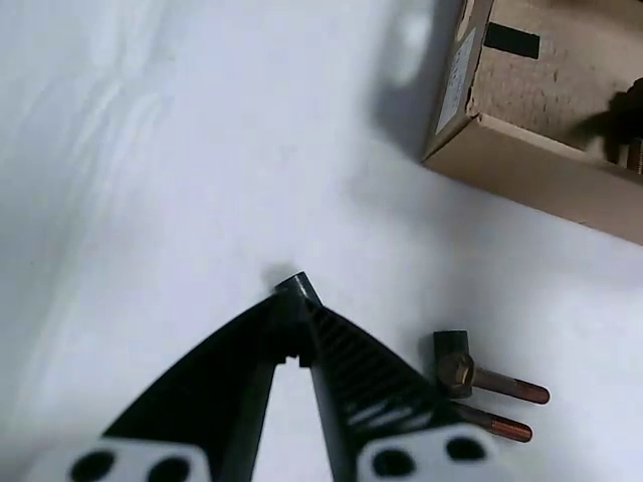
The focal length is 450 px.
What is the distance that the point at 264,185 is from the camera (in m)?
0.254

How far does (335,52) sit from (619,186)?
0.569 ft

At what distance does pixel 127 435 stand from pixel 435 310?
7.90 inches

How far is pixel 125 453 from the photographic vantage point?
0.240 feet

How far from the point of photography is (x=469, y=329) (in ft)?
0.836

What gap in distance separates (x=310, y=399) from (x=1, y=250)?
17.0 cm

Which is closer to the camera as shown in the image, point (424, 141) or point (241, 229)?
point (241, 229)

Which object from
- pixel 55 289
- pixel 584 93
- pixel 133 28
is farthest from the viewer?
pixel 584 93

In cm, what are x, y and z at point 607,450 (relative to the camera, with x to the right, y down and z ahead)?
(15.9, 11.7, 25.3)

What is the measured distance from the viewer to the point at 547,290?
26.8 cm

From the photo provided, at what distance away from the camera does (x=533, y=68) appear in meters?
0.300

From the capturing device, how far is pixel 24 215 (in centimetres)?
22.8

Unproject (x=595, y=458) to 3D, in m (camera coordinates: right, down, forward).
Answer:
(0.151, 0.120, 0.251)

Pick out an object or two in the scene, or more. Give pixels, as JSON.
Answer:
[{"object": "bare black sleeve", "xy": [302, 284]}]

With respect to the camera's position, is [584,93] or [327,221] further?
[584,93]

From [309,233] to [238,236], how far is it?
1.54 inches

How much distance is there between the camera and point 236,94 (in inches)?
10.35

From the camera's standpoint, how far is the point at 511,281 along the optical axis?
266 millimetres
